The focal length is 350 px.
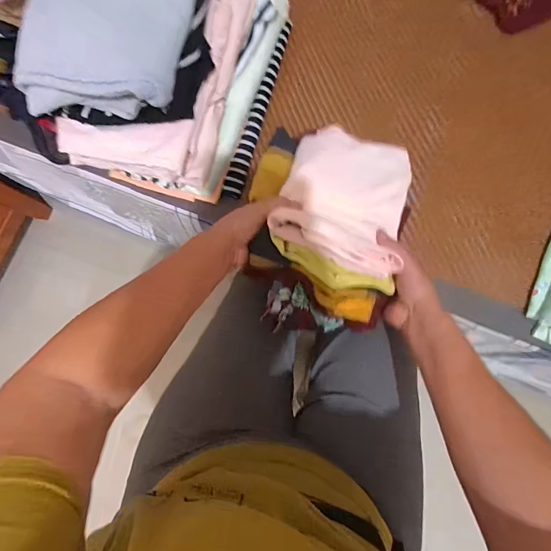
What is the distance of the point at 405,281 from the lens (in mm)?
431

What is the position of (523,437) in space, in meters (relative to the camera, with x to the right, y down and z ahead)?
(0.217, 0.141, 0.309)

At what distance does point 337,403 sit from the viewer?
494mm

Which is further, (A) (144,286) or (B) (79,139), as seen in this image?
(B) (79,139)

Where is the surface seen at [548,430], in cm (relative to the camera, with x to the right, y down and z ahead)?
(92.3, 52.2, 119.4)

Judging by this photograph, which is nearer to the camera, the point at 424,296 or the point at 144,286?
the point at 144,286

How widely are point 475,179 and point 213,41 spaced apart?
440 millimetres

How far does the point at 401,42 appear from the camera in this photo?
625mm

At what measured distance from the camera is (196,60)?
1.341 ft

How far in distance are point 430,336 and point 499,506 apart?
158 millimetres

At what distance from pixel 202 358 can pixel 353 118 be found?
0.467 metres

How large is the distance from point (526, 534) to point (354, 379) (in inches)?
9.38

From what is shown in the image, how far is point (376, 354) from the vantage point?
0.475 meters

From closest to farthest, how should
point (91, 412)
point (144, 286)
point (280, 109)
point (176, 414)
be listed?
point (91, 412) < point (144, 286) < point (176, 414) < point (280, 109)

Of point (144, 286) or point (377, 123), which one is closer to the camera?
point (144, 286)

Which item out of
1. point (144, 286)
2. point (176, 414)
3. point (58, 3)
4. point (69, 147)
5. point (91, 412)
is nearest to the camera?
point (91, 412)

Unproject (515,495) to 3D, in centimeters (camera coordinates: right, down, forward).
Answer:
(19.4, 17.8, 28.6)

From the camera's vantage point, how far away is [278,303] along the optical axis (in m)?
0.440

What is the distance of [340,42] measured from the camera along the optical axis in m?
0.624

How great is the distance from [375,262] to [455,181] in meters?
0.266

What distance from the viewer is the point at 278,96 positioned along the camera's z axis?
1.945ft

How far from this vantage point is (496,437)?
1.045ft

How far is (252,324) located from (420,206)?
1.056ft
